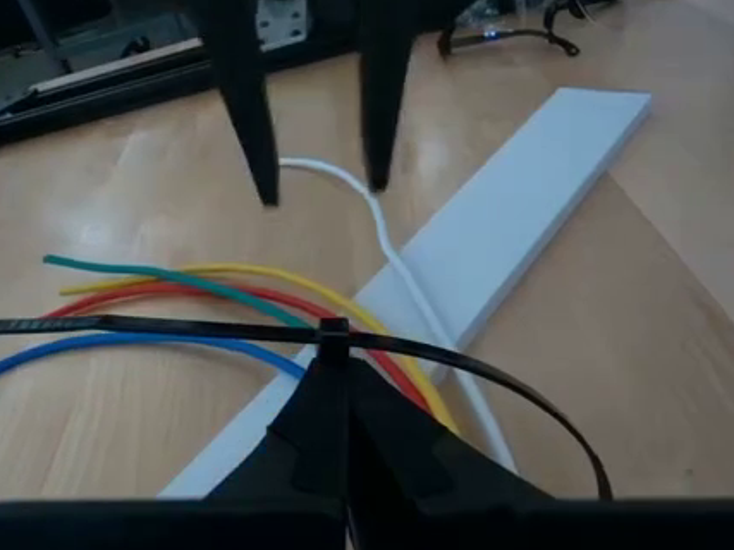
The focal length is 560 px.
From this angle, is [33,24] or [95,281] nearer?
[95,281]

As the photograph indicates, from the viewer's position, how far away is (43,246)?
0.336 meters

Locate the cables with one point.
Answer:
[195, 282]

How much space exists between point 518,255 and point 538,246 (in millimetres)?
11

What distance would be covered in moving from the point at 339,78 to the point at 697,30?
0.241m

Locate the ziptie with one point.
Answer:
(140, 327)

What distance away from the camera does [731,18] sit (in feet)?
1.284

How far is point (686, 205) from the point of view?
26.0 cm

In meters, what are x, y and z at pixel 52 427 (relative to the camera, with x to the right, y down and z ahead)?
(-0.134, 0.065, 0.220)

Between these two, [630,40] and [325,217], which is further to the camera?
[630,40]

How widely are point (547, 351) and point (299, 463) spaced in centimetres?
16.4

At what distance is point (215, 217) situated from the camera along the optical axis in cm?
32.3

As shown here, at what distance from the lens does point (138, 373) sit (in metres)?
0.236

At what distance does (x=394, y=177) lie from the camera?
0.319 metres

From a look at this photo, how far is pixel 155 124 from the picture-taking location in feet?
1.489

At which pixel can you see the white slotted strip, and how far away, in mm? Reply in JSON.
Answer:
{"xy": [519, 177], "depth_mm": 289}

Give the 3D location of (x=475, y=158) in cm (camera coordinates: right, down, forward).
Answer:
(5.9, -6.4, 32.0)

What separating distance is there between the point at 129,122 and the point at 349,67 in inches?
7.74

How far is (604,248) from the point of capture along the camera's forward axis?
0.813 feet

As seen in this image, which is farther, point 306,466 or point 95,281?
point 95,281
